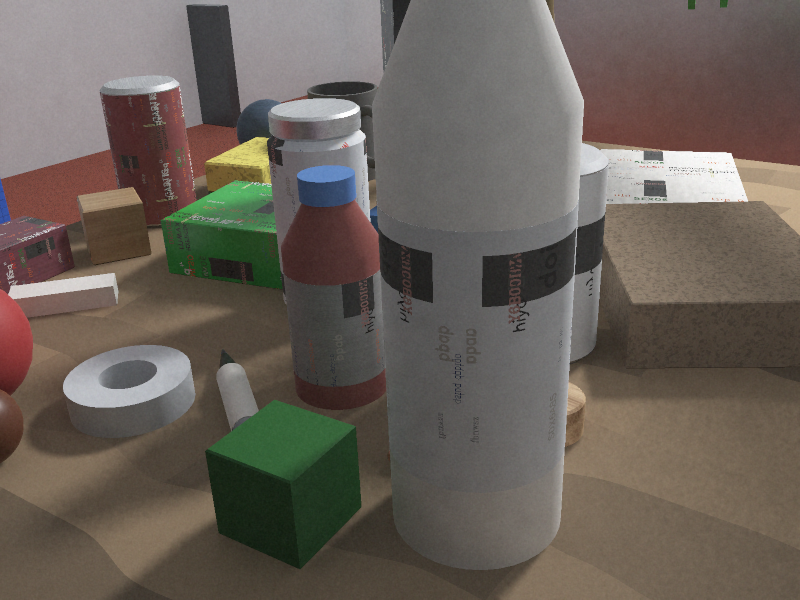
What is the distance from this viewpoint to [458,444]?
323 millimetres

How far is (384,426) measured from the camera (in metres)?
0.447

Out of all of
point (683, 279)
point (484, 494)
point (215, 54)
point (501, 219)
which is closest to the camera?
point (501, 219)

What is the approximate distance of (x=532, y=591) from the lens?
0.337 meters

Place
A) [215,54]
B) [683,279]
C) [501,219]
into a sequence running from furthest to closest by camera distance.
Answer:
[215,54] > [683,279] > [501,219]

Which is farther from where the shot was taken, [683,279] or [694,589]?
[683,279]

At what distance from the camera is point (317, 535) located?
0.358 m

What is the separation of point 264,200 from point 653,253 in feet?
0.983

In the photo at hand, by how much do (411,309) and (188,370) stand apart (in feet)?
0.679

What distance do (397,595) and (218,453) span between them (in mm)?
94

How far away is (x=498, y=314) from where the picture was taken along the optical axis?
0.298m

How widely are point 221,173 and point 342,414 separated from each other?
406mm

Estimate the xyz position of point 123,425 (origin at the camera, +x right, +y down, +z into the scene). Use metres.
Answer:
(-0.146, 0.066, 0.444)

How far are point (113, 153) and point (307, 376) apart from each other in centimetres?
36.6

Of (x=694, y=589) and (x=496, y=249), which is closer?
(x=496, y=249)

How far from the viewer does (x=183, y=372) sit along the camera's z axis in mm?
469

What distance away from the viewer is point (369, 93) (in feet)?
2.662

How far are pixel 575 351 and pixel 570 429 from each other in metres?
0.081

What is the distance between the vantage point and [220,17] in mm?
3572

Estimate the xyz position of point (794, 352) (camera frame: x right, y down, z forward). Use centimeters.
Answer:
(22.6, 3.0, 48.1)

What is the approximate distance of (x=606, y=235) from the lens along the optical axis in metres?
0.569

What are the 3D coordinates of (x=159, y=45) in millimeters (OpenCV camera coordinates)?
(-1029, -1089, 3592)
